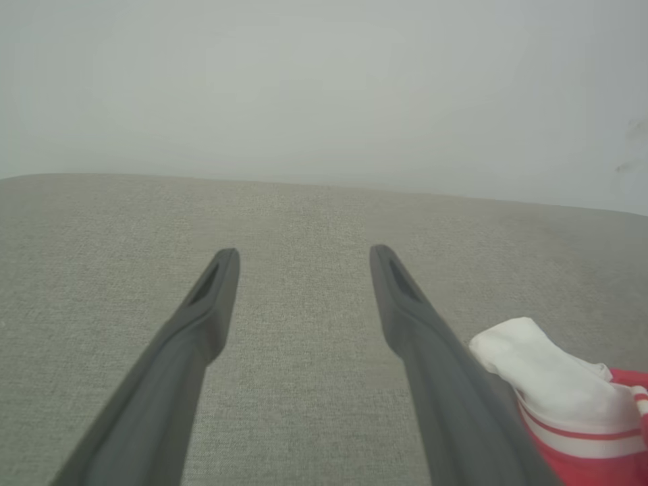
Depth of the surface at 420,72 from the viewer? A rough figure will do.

55cm

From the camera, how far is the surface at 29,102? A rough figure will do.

52cm

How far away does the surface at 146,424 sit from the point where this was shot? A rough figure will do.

6cm

